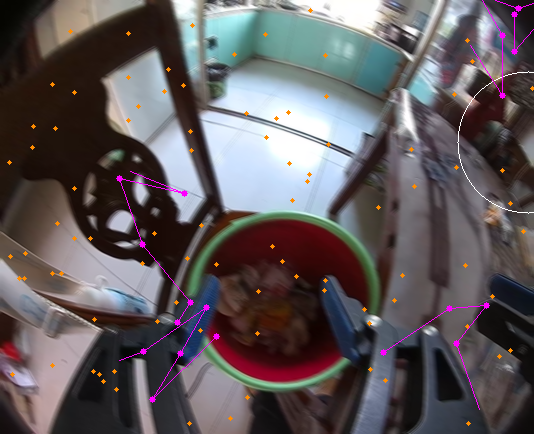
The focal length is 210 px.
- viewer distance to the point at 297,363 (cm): 26.5
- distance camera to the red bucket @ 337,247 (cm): 28.8
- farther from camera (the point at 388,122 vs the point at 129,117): point at 129,117
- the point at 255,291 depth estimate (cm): 34.7
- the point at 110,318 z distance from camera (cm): 21.2
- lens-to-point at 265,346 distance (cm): 34.4
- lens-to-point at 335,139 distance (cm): 137.2
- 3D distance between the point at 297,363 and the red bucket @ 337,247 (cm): 19.3
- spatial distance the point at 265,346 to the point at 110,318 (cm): 27.6
